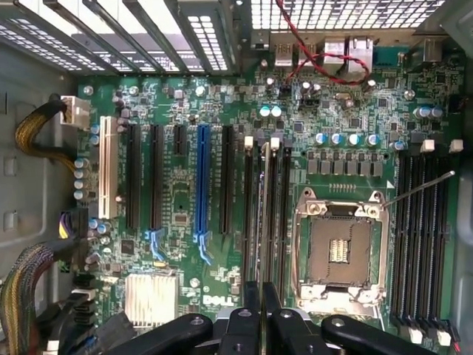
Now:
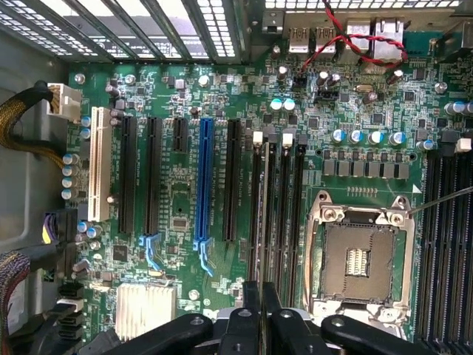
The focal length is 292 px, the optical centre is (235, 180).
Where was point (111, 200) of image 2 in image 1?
[119, 199]
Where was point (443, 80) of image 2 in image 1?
[412, 88]
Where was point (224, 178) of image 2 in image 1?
[220, 178]
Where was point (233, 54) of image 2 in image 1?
[225, 67]
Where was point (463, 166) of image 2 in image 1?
[429, 164]
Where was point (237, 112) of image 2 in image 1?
[230, 119]
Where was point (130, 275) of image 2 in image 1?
[137, 266]
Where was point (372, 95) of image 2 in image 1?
[348, 103]
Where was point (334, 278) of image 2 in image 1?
[319, 265]
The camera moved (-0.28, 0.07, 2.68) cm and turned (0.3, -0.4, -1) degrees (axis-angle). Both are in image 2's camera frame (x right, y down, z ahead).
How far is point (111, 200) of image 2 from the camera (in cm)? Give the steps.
Match in image 1: (119, 199)
Lens distortion: small
With the camera's turn undone = (119, 199) rotated by (-0.3, 0.4, 1) degrees = (121, 198)
Disparity in x = 121 - 111 = 10 px
Pixels from centre = 121 - 235 = -114 px
Depth = (focal length · move right - pixels from centre · move ahead) / disparity = (292 · (-0.28) - (-114) · 2.68) / 10 = (-81.76 - (-305.52)) / 10 = 223.76 / 10 = 22.4 cm
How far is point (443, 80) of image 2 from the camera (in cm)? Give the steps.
Match in image 1: (412, 88)
Lens distortion: small
With the camera's turn undone = (412, 88) rotated by (-0.3, 0.4, 1) degrees = (416, 92)
Disparity in x = 416 - 443 = -27 px
Pixels from centre = 416 - 235 = 181 px
Depth = (focal length · move right - pixels from centre · move ahead) / disparity = (292 · (-0.28) - 181 · 2.68) / (-27) = (-81.76 - 485.08) / (-27) = -566.84 / (-27) = 21.0 cm
